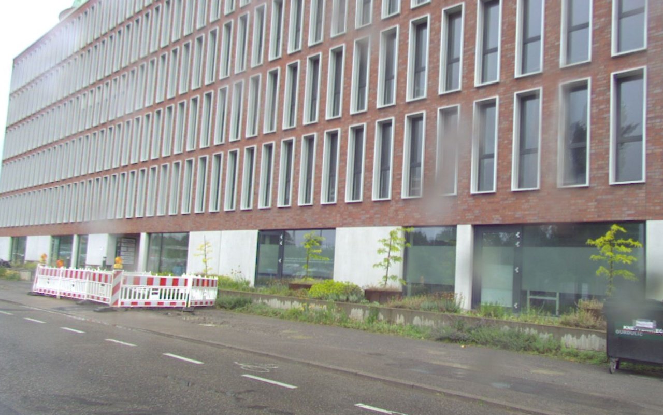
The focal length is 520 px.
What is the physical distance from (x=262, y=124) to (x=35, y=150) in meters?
32.9

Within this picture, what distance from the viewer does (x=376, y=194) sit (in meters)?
19.0

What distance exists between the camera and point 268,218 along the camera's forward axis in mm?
23068

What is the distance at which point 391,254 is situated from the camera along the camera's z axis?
59.1 feet

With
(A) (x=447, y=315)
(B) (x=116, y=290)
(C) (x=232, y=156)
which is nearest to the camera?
(A) (x=447, y=315)

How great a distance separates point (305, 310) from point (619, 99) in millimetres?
10447

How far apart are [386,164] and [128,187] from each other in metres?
20.5

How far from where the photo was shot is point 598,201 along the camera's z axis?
13.5m

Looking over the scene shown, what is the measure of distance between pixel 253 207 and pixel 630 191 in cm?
1576

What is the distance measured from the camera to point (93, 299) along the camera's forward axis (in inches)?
643

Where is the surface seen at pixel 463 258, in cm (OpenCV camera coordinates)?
(416, 153, 1603)

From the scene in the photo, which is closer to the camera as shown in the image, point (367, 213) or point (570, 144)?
point (570, 144)

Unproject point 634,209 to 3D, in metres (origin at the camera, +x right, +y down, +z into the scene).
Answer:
(7.66, 0.06, 12.83)

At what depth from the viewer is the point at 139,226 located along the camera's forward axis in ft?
104

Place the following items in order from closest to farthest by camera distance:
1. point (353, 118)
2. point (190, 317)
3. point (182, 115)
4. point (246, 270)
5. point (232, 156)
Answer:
point (190, 317)
point (353, 118)
point (246, 270)
point (232, 156)
point (182, 115)

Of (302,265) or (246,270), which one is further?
(246,270)

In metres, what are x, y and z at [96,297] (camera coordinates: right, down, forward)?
(-7.27, 2.71, 16.20)

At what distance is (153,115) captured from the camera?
105 feet

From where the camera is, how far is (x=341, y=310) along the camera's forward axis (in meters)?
15.1

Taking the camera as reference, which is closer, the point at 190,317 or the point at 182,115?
the point at 190,317

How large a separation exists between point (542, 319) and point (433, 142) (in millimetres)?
7573

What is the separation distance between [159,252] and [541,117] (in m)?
21.7

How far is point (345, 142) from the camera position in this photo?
20306 millimetres
